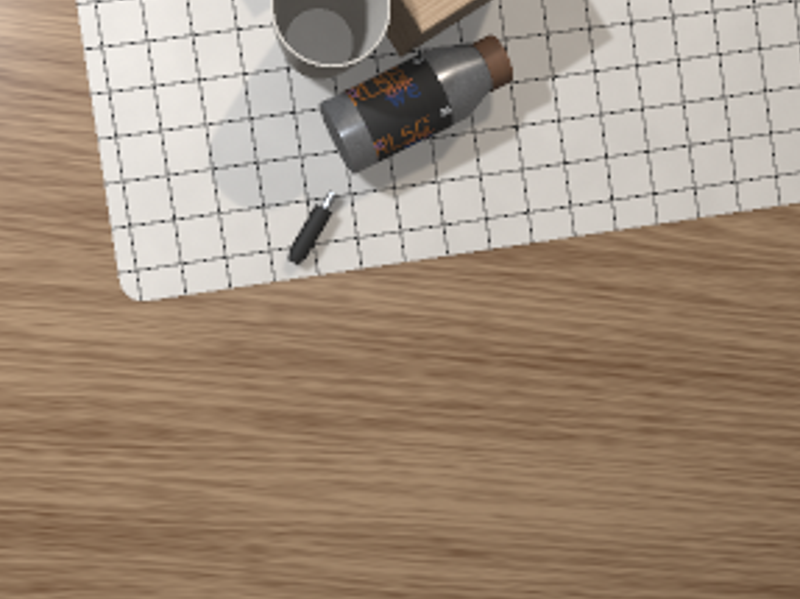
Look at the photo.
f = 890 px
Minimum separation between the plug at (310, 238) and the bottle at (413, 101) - 0.016 m
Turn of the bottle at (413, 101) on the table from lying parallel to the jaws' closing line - 24°
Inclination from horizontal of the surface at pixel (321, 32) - 0°
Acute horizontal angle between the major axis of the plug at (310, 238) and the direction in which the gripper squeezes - 58°
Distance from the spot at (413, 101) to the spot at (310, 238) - 0.099 m
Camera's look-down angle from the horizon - 80°
